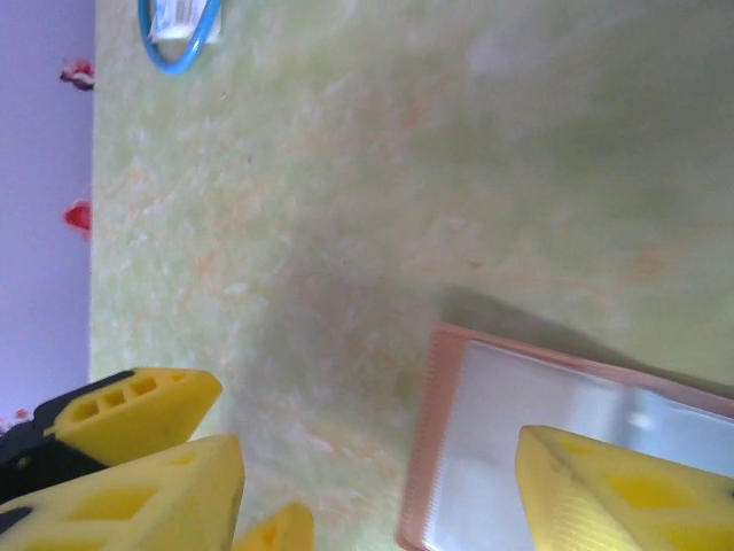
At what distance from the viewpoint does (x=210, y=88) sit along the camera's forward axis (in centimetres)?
33.4

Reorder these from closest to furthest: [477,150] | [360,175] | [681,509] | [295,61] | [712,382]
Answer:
[681,509] < [712,382] < [477,150] < [360,175] < [295,61]

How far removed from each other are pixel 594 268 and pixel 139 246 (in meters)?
0.397

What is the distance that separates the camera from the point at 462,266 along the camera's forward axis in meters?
0.200

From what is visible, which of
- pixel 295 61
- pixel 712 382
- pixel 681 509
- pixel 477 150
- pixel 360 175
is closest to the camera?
pixel 681 509

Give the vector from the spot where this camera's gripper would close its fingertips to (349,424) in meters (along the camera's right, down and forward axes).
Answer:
(-0.013, 0.046, 0.155)

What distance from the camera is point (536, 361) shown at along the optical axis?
0.588 feet

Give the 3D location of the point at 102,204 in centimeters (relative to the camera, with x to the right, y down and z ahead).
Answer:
(-29.2, -7.8, 48.3)

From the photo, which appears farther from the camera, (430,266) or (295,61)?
(295,61)

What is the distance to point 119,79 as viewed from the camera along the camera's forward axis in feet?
1.458

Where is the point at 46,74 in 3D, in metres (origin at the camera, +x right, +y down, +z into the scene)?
(-0.386, -0.241, 0.526)

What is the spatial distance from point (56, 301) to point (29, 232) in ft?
0.293

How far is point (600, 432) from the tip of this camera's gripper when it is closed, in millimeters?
111

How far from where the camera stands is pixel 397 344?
22.5cm

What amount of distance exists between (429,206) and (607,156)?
3.04 inches

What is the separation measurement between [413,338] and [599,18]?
15.0cm

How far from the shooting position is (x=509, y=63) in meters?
0.183

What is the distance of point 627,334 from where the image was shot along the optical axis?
0.517 feet

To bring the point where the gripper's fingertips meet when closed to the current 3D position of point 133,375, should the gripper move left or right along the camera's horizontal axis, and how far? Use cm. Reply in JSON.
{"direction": "left", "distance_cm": 10.9}

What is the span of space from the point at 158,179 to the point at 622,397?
15.17 inches

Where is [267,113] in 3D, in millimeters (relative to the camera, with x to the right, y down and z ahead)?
(-66, -106, 289)

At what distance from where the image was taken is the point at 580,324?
0.168 meters

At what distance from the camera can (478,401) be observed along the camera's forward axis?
196mm

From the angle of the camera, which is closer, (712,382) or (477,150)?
(712,382)

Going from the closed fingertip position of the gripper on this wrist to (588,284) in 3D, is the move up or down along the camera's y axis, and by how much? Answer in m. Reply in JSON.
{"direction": "up", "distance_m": 0.034}

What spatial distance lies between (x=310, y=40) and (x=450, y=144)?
12.2 centimetres

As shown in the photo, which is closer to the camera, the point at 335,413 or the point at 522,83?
the point at 522,83
